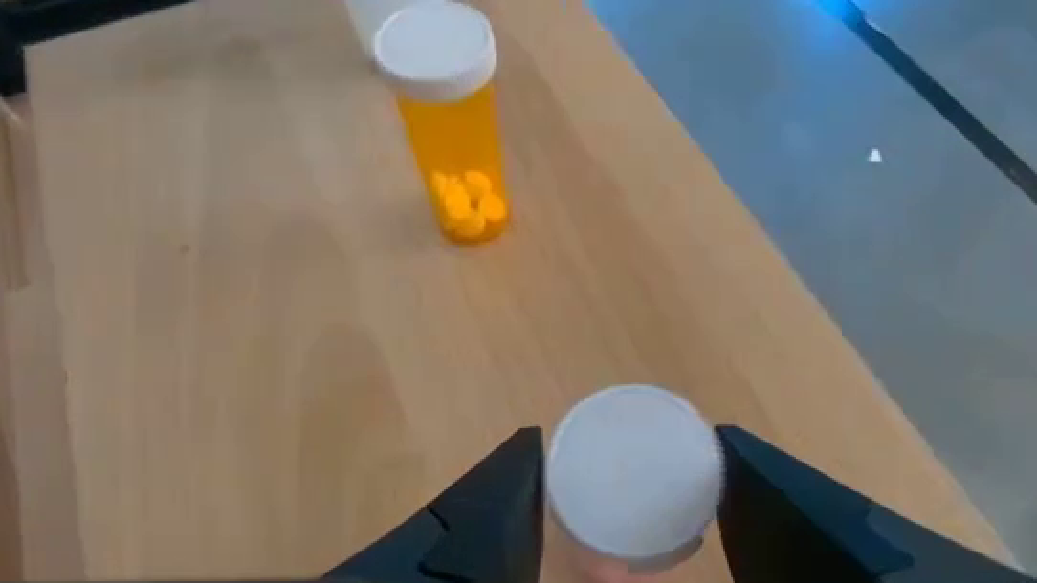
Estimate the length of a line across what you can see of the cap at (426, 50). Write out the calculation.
True size ≈ 2.6 cm
Opposite edges: (374, 50), (494, 50)
Size in pixels = 494 - 374 = 120 px
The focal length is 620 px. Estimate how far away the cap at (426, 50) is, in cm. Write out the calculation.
Depth = focal length × true size / size in pixels = 620 × 2.6 / 120 = 13.4 cm
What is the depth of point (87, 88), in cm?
21.5
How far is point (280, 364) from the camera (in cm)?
16.0
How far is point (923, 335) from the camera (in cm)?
131.5
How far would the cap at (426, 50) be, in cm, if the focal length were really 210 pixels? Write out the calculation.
Depth = focal length × true size / size in pixels = 210 × 2.6 / 120 = 4.5 cm
